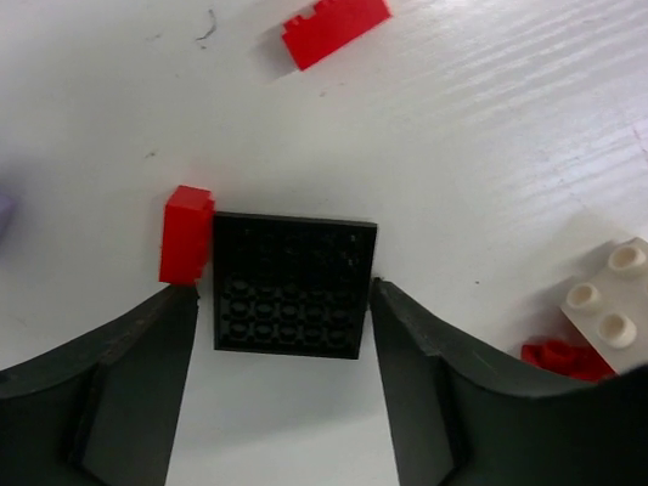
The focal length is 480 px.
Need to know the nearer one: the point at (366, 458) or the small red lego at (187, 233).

The small red lego at (187, 233).

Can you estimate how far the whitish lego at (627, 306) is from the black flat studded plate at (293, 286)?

About 9.4 cm, straight-line.

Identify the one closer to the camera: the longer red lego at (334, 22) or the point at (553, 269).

The longer red lego at (334, 22), it seems.

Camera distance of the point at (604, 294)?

Estimated at 14.3 cm.

